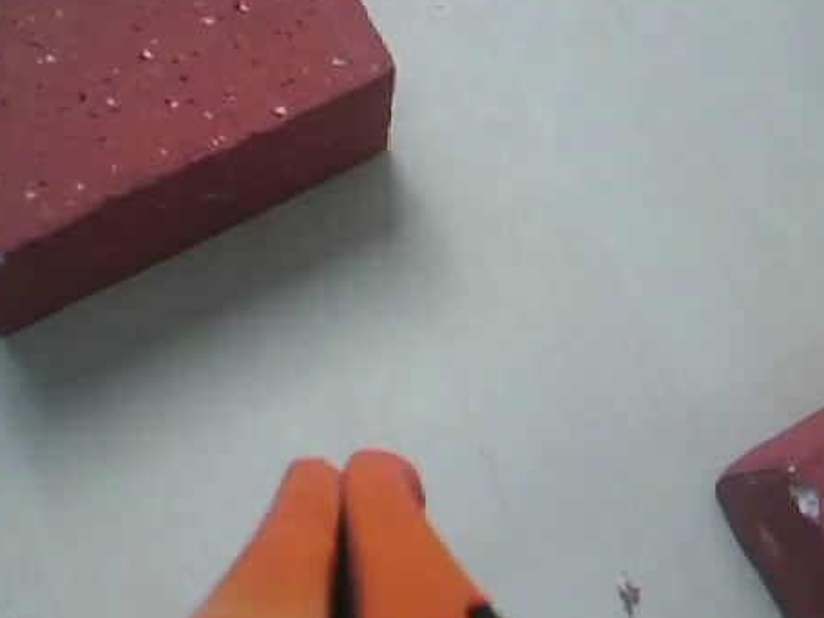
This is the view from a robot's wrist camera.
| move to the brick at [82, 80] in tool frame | 5.8 centimeters to the left, 4.5 centimeters up, 10.3 centimeters forward |
